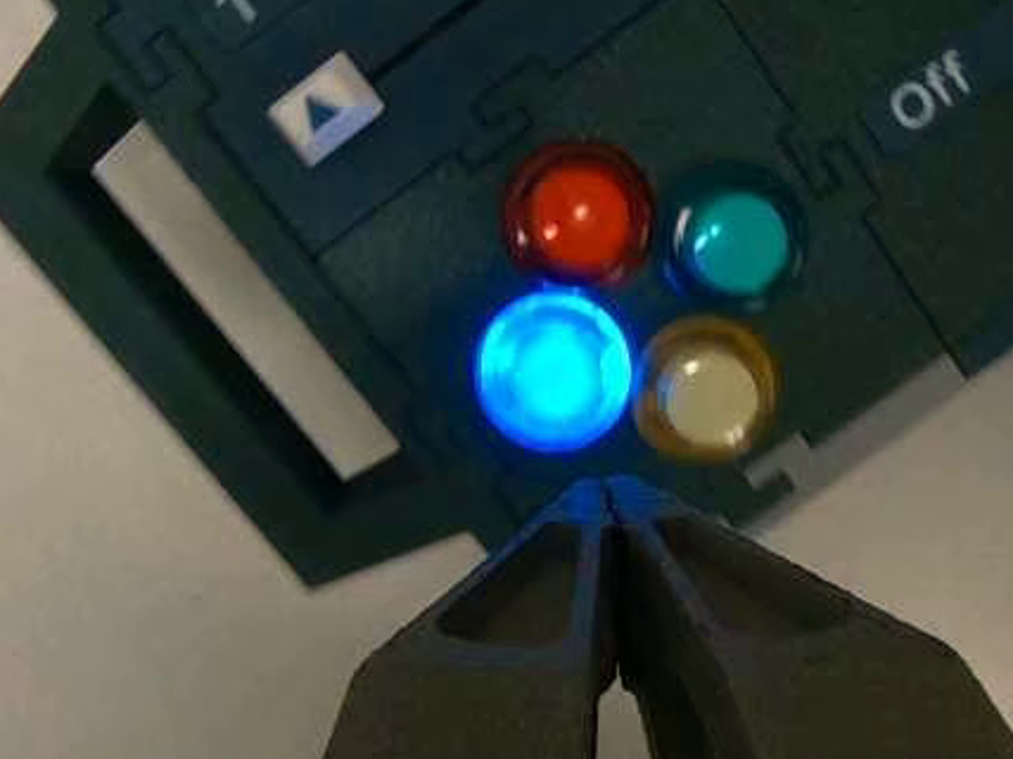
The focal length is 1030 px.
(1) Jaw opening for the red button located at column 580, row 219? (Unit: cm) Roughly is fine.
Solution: Somewhere near 3cm.
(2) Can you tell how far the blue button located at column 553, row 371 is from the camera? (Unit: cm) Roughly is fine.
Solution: Close to 21cm.
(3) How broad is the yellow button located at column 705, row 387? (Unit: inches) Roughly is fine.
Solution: 1in
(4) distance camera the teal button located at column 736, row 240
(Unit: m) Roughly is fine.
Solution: The camera is 0.21m from the teal button located at column 736, row 240.
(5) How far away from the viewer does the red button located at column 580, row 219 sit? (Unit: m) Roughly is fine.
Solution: 0.21m.
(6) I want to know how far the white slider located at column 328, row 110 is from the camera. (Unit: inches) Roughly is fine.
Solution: The white slider located at column 328, row 110 sits about 8in away.
